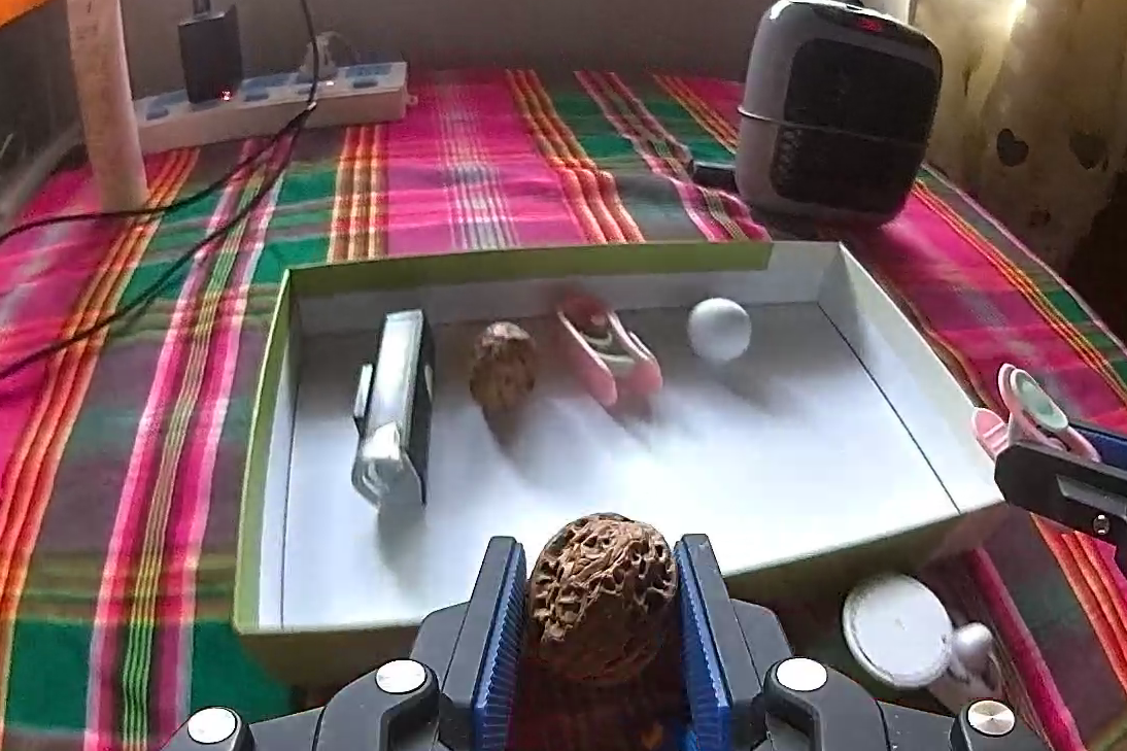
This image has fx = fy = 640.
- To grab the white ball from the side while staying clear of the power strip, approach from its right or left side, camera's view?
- right
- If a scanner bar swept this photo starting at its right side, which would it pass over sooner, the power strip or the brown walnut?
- the brown walnut
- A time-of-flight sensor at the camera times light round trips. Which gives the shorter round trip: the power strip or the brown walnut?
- the brown walnut
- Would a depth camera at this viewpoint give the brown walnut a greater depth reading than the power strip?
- no
